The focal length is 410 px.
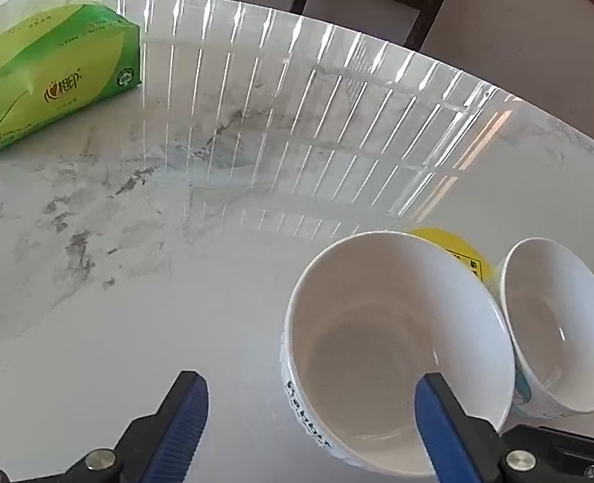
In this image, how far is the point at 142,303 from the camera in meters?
0.211

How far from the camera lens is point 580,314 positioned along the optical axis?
23.1 centimetres

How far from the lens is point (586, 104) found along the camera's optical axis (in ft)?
3.489

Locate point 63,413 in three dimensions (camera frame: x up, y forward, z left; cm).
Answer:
(-8.3, 16.8, 11.7)

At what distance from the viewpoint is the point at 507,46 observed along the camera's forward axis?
94.6 centimetres

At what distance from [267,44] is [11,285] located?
1.023 ft

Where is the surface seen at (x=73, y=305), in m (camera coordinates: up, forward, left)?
(-0.033, 0.198, 0.122)

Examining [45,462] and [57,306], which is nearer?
[45,462]

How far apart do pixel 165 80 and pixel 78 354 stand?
22.7cm

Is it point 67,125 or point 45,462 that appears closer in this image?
point 45,462

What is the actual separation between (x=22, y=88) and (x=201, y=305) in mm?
187

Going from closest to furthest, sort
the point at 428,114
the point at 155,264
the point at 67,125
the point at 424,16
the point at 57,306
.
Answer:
the point at 57,306, the point at 155,264, the point at 67,125, the point at 428,114, the point at 424,16

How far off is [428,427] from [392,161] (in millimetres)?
263

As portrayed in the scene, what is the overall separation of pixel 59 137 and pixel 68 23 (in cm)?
8.2

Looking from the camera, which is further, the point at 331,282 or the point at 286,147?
the point at 286,147

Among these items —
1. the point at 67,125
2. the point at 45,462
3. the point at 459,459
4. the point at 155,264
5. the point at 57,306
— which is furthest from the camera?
the point at 67,125

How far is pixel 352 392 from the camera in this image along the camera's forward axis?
0.659 feet

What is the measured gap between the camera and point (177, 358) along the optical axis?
200mm

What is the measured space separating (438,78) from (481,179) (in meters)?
0.158

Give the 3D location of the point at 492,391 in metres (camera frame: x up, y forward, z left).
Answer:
(-0.071, 0.173, -0.094)

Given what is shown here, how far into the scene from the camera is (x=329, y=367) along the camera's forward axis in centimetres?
20.3

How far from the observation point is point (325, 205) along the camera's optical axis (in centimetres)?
28.1

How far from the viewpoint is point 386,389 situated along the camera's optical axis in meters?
0.205
